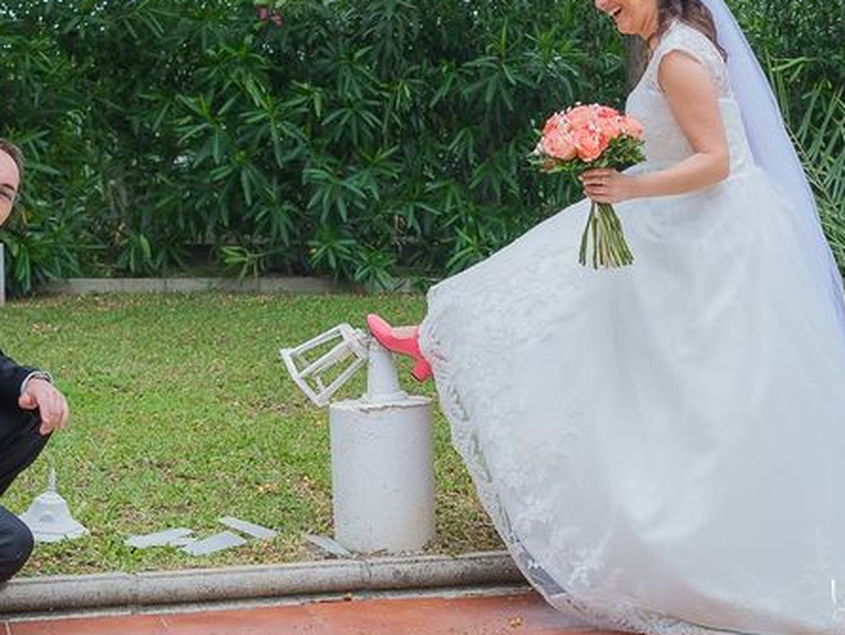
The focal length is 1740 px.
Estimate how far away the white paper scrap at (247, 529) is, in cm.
544.9
